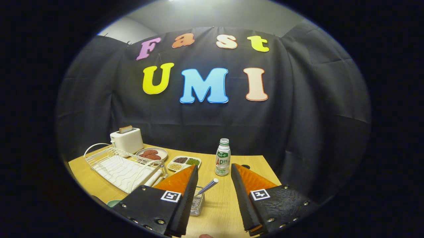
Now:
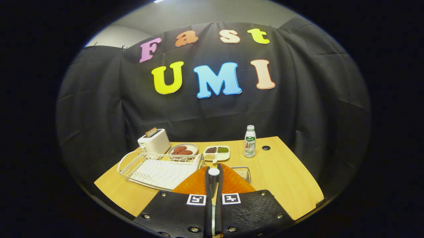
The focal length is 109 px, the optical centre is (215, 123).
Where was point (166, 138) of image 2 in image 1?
[139, 138]
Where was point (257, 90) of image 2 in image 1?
[246, 101]
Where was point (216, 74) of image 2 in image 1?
[204, 79]
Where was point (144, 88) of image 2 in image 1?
[134, 85]
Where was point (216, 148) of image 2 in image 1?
[186, 159]
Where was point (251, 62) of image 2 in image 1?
[244, 69]
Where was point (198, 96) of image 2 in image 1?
[181, 100]
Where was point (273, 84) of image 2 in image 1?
[265, 96]
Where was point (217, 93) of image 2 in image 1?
[201, 100]
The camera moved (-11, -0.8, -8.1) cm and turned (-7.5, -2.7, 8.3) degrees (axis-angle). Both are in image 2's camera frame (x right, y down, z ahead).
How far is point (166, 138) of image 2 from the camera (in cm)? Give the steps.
Match in image 1: (139, 138)
Lens distortion: too large to triangulate
Depth ≈ 71.6 cm
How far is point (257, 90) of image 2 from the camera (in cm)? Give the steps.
Match in image 1: (246, 101)
Lens distortion: too large to triangulate
Depth ≈ 75.0 cm
